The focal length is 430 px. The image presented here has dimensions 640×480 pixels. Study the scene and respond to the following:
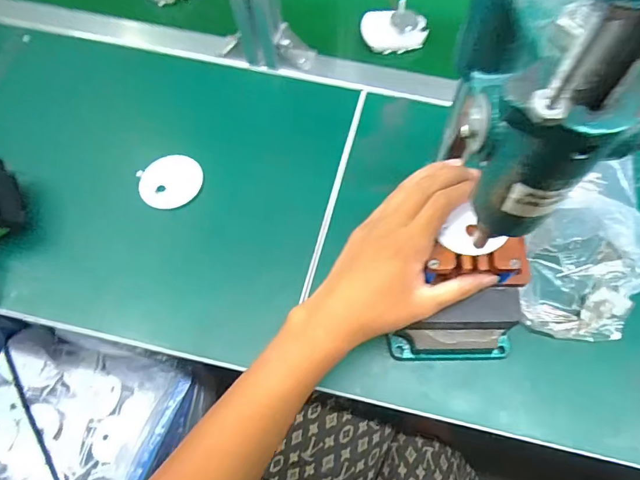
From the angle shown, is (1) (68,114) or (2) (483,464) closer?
(1) (68,114)

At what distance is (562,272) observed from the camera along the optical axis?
1.335 ft

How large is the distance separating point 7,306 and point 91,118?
0.860 ft

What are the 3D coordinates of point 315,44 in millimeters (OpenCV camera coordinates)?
(-4, -417, 955)

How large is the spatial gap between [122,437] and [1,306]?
1.166 ft

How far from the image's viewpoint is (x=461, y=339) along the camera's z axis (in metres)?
0.362

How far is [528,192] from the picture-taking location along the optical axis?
0.205 m

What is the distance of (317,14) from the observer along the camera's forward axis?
0.929 meters

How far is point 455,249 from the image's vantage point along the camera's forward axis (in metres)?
0.316

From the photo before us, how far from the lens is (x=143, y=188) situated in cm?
46.6

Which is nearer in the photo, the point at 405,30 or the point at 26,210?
the point at 26,210

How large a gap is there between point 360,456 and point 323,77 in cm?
44.8

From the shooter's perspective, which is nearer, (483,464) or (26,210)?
(26,210)

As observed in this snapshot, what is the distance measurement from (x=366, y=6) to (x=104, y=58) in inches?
22.56

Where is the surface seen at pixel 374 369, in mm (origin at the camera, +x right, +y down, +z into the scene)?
(51, 119, 386)

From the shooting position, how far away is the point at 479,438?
3.196 feet

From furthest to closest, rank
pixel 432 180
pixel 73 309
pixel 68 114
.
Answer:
pixel 68 114 > pixel 73 309 > pixel 432 180

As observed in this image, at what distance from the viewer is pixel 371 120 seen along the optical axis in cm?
50.0

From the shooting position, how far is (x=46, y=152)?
21.61 inches

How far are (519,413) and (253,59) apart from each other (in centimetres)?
47.6

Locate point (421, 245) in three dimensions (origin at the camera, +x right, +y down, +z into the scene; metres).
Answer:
(0.075, 0.005, 0.310)

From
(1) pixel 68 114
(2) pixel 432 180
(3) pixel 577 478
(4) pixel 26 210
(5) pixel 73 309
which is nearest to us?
(2) pixel 432 180

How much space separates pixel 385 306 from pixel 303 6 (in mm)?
792
